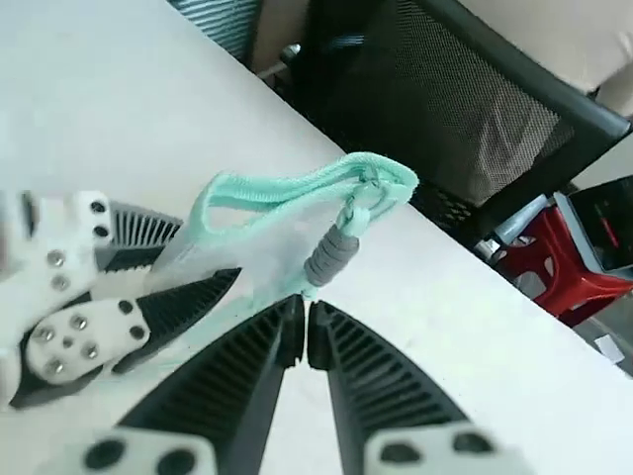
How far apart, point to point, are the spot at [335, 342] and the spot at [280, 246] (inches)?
It's about 12.1 inches.

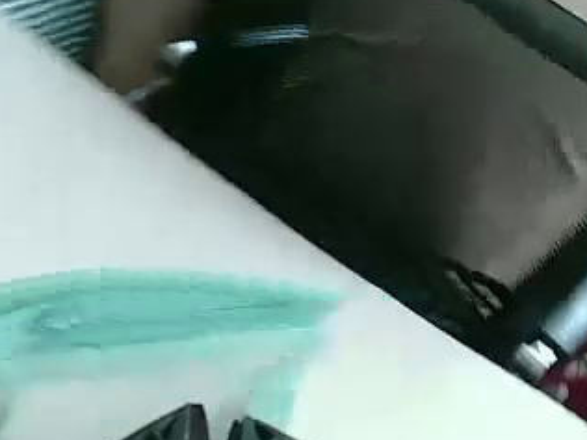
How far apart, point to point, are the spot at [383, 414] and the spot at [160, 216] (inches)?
It's about 6.9 inches.

